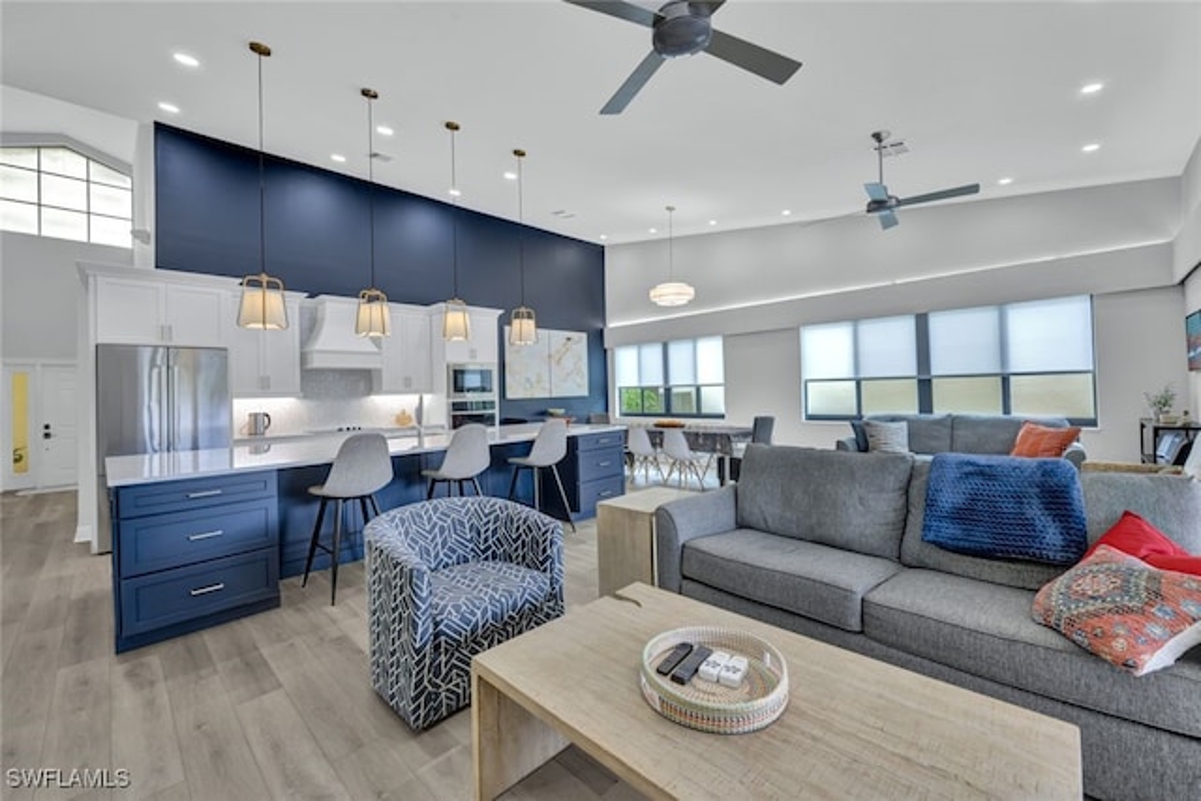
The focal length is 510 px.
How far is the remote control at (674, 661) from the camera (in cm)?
142.2
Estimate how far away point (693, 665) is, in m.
1.372
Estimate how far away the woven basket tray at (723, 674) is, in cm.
128.0
